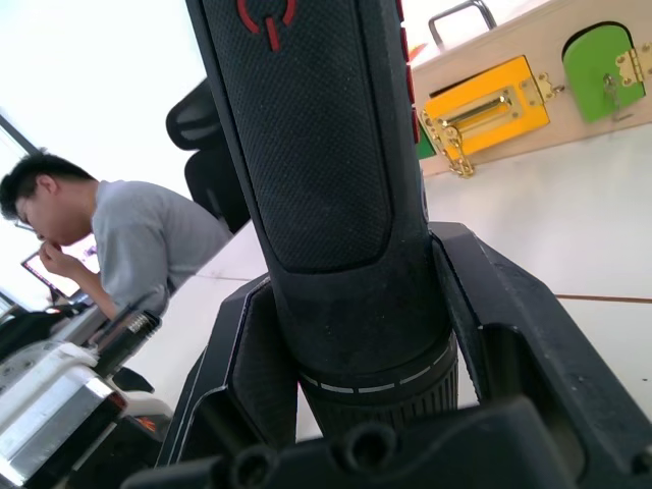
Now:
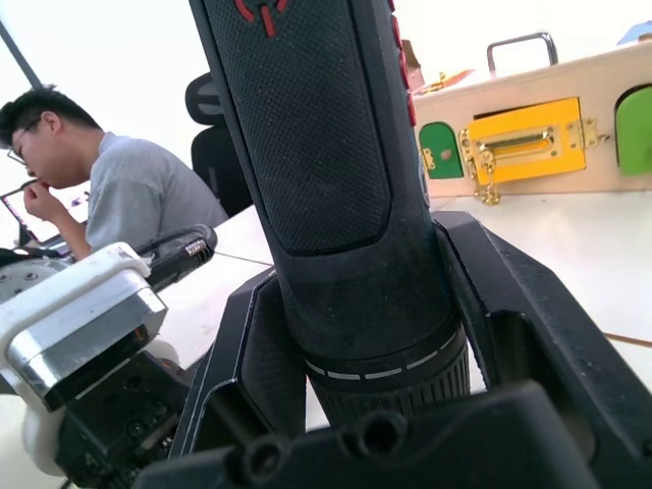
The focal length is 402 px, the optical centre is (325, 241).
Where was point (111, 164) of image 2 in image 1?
[108, 213]
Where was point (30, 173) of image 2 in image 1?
[39, 237]
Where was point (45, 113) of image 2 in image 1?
[40, 178]
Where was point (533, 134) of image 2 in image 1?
[490, 101]
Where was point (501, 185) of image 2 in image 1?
[473, 156]
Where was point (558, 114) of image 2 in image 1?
[509, 76]
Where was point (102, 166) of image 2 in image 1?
[101, 217]
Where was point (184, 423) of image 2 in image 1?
on the gripper
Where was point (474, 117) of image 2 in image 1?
[430, 96]
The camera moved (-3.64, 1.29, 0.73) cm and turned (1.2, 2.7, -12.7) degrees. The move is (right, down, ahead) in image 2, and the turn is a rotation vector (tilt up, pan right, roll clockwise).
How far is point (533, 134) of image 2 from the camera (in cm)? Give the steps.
Match in image 1: (490, 101)
Lens distortion: small
Corrected for the turn = (490, 101) rotated by (-1.2, -2.7, 12.7) degrees = (492, 149)
Shift in x = 492 − 533 = -41 px
Pixels from centre = 492 − 325 = 167 px
Depth = (focal length × move right − pixels from centre × move ahead) / shift = (402 × (-3.64) − 167 × 0.73) / (-41) = (-1463.28 − 121.91) / (-41) = -1585.19 / (-41) = 38.7 cm
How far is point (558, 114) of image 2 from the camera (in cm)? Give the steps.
Match in image 1: (509, 76)
Lens distortion: small
Corrected for the turn = (509, 76) rotated by (-1.2, -2.7, 12.7) degrees = (515, 130)
Shift in x = 515 − 558 = -43 px
Pixels from centre = 515 − 325 = 190 px
Depth = (focal length × move right − pixels from centre × move ahead) / shift = (402 × (-3.64) − 190 × 0.73) / (-43) = (-1463.28 − 138.7) / (-43) = -1601.98 / (-43) = 37.3 cm
